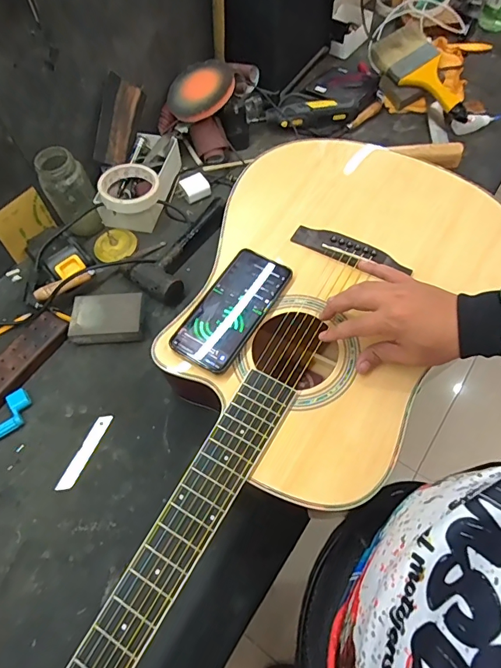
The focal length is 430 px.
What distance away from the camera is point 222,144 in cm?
78.3

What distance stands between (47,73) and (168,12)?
0.26 metres

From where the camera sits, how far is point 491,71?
90.3 cm

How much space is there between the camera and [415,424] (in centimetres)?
126.1

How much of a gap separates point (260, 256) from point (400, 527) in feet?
1.12

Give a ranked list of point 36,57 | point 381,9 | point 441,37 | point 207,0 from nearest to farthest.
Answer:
point 36,57, point 207,0, point 441,37, point 381,9

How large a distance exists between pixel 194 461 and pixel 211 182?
0.53 metres

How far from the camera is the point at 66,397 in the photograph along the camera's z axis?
1.958ft

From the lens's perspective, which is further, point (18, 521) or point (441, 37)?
point (441, 37)

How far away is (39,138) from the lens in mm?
646

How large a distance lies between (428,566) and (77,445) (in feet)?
1.48

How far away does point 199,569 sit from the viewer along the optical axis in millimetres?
480

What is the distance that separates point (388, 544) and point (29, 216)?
0.68m

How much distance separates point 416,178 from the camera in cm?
58.6

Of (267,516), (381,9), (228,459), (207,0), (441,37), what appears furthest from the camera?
(381,9)

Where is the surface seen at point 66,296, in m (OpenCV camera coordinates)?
(-0.290, -0.058, 0.681)

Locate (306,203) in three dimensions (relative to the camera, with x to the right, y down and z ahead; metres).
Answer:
(0.076, -0.175, 0.580)

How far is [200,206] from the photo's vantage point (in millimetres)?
755

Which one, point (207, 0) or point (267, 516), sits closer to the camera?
point (267, 516)

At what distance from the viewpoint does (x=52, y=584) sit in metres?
0.49

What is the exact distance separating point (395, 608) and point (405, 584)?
0.01 m

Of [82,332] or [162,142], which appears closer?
[82,332]

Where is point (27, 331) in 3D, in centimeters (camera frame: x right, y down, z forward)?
(-32.6, -0.3, 63.2)
